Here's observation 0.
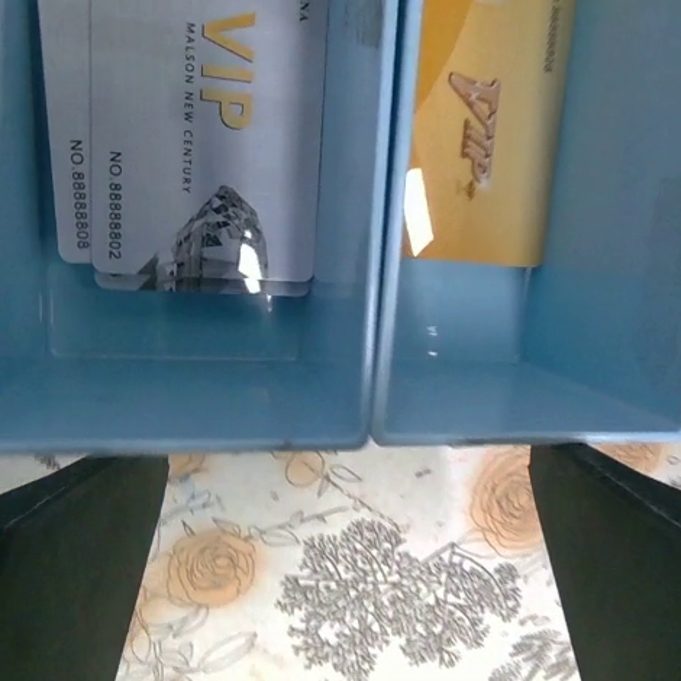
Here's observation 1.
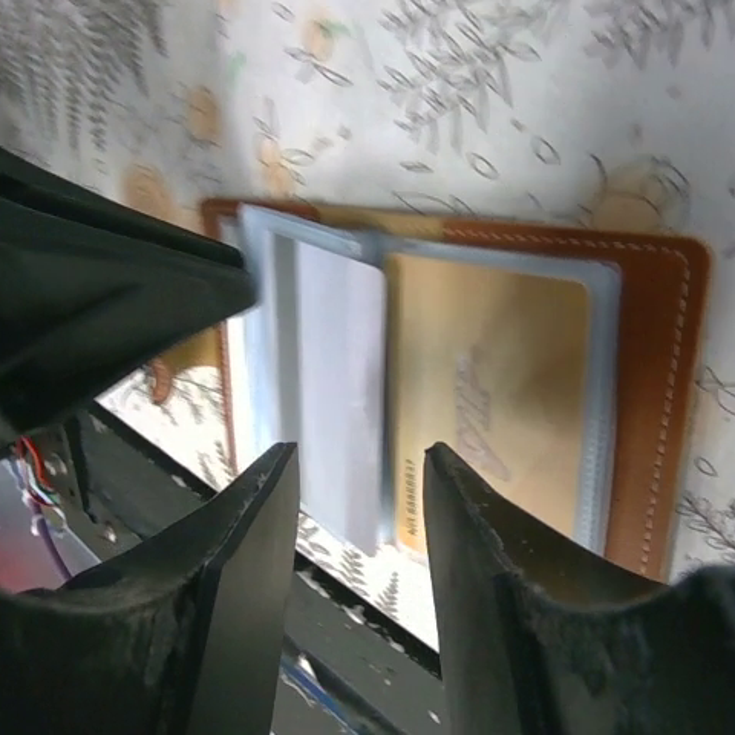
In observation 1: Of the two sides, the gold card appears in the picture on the right.
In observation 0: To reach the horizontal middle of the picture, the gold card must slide left.
